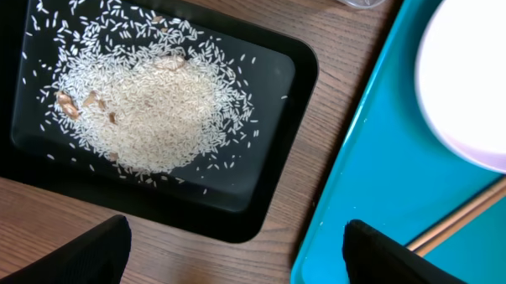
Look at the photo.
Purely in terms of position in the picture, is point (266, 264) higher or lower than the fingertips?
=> lower
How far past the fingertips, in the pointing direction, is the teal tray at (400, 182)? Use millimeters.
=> 154 mm
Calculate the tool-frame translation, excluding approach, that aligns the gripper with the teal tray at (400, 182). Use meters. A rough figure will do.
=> 0.16 m to the right, then 0.09 m down
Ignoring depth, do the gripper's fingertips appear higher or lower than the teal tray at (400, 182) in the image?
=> lower
